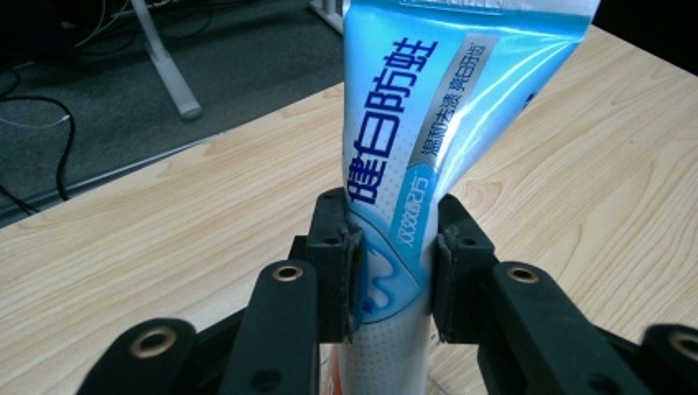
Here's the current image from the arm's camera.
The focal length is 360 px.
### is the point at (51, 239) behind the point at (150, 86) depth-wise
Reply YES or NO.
NO

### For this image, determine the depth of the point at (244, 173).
27.9cm

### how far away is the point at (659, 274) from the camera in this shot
24.4cm

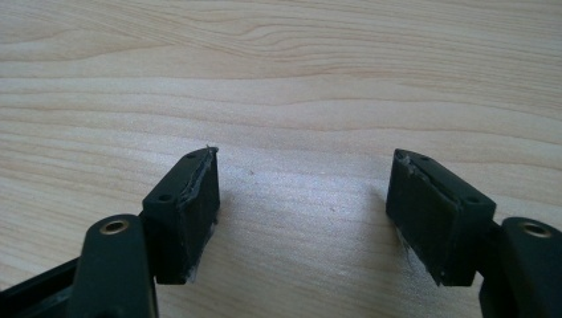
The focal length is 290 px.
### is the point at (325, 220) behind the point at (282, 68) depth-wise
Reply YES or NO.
NO

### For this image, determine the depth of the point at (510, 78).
13.5cm

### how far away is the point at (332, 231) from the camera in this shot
10.1cm

